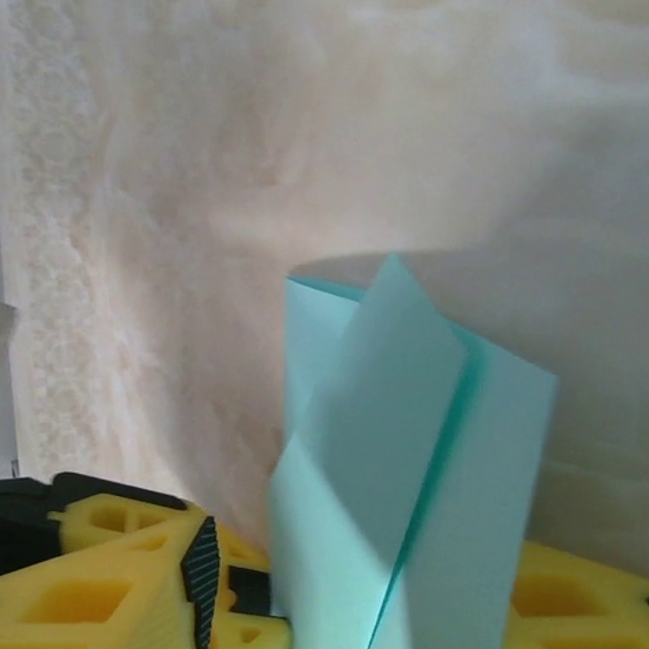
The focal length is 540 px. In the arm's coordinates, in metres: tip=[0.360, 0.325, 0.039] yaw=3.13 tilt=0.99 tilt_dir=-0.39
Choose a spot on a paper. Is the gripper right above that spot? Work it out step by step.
Paper: pixel (414, 392)
Spot straight below the gripper: (421, 502)
Gap right in the image ≈ 0.010 m
Gap up in the image ≈ 0.027 m
Image right, in the arm's axes = (cos(yaw), sin(yaw)) = (cos(3.13), sin(3.13)) = (-1.000, 0.012)
Image up, in the arm's axes = (-sin(yaw), cos(yaw)) = (-0.012, -1.000)
Move = gap right × image right + gap up × image up = 0.010 × (-1.000, 0.012) + 0.027 × (-0.012, -1.000) = (-0.010, -0.027) m
Goal = tip + move = (0.360, 0.325) + (-0.010, -0.027) = (0.350, 0.298) m
Distance to move = √((-0.010)² + (-0.027)²) = 0.029 m
Lined up (within 0.02 m)? 0.029 ≥ 0.02, so no
